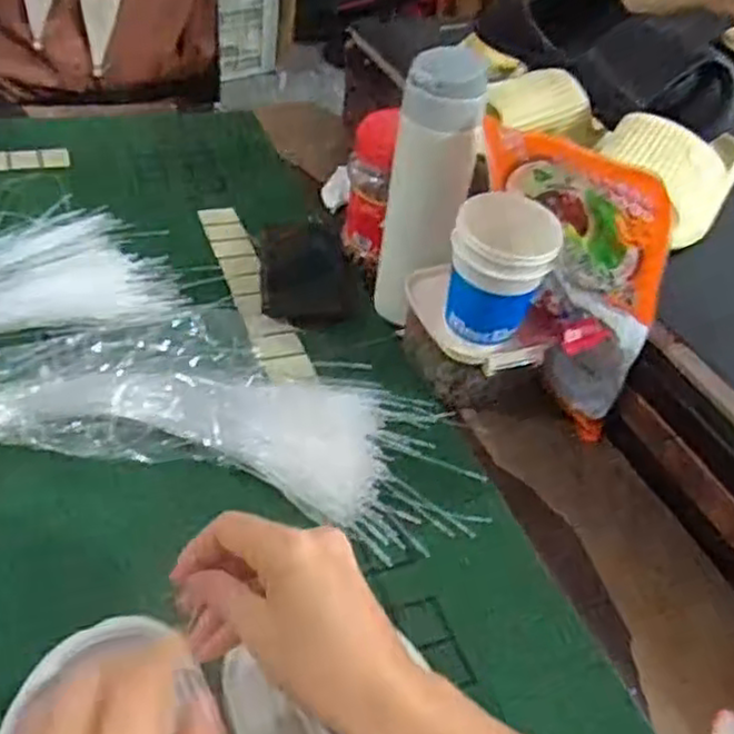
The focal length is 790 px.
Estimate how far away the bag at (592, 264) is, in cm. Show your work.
Edge pixels: (494, 116), (586, 442)
True span ≈ 25.4 cm
Apparent span = √((586 - 494)² + (442 - 116)²) = 339 px
Distance from the camera = focal length × true span / apparent span = 790 × 25.4 / 339 = 59.2 cm
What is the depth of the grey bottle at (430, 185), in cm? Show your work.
Edge pixels: (447, 46), (401, 327)
True span ≈ 22.9 cm
Apparent span = √((447 - 401)² + (327 - 46)²) = 285 px
Distance from the camera = focal length × true span / apparent span = 790 × 22.9 / 285 = 63.5 cm
